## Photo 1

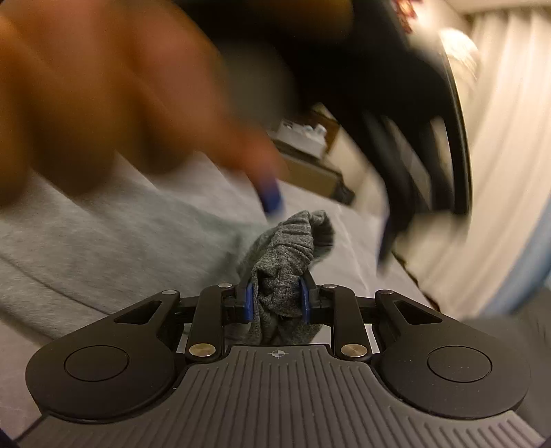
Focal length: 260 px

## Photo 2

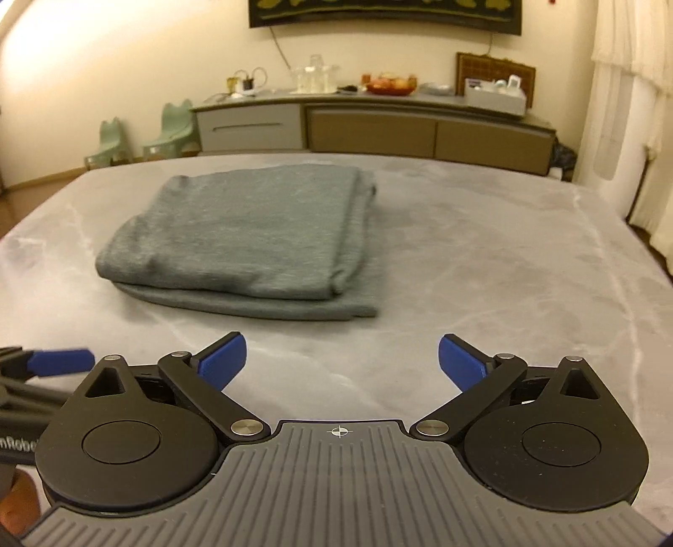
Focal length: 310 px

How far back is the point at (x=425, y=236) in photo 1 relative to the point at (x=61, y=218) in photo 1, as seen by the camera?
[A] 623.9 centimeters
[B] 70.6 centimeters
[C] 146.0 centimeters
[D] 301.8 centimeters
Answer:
[C] 146.0 centimeters
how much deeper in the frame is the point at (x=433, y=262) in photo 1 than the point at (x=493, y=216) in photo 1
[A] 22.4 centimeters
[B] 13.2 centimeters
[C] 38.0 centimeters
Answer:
[C] 38.0 centimeters
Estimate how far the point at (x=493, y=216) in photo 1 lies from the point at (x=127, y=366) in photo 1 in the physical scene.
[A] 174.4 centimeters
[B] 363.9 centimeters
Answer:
[A] 174.4 centimeters
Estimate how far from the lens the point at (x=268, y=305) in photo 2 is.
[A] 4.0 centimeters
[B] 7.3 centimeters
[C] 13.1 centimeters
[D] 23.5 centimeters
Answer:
[D] 23.5 centimeters
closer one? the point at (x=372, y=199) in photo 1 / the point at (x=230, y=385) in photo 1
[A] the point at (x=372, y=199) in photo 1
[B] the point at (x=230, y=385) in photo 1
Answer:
[B] the point at (x=230, y=385) in photo 1
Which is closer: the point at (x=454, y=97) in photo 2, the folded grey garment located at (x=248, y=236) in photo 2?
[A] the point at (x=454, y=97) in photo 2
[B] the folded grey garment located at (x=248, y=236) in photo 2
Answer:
[B] the folded grey garment located at (x=248, y=236) in photo 2
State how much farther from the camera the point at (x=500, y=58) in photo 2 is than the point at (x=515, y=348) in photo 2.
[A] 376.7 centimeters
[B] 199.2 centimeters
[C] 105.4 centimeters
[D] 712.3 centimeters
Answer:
[C] 105.4 centimeters
